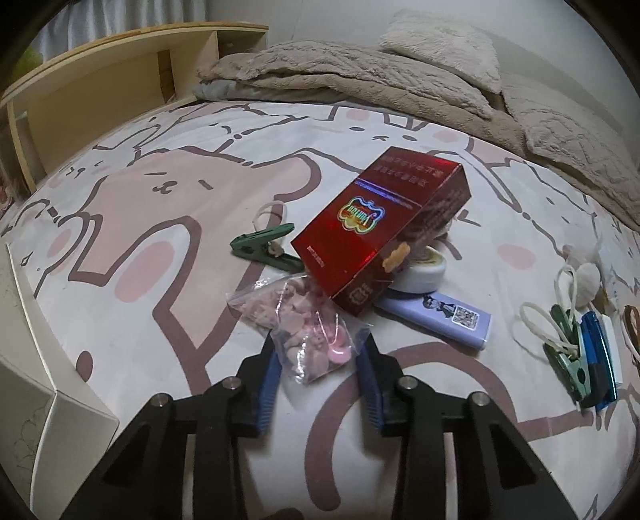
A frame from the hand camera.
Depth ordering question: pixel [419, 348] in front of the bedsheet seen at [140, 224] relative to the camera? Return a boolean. True
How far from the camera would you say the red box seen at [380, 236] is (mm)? 100 millimeters
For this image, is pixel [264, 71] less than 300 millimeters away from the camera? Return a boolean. False
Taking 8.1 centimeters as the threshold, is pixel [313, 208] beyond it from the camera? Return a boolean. True
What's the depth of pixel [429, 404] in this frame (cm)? 6.5 centimeters
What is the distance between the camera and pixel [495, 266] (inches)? 5.7 inches
